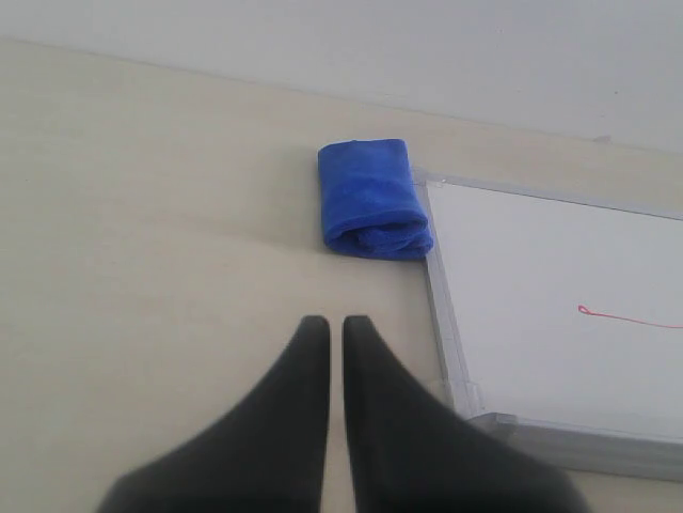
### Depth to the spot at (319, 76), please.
Close to 642 millimetres.

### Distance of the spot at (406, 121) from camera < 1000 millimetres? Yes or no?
Yes

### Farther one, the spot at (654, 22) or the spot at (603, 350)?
Farther: the spot at (654, 22)

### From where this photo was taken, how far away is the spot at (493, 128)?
It's roughly 660 millimetres from the lens.

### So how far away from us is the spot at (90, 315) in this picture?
About 320 millimetres.

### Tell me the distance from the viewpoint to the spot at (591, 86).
I'd estimate 626 millimetres.

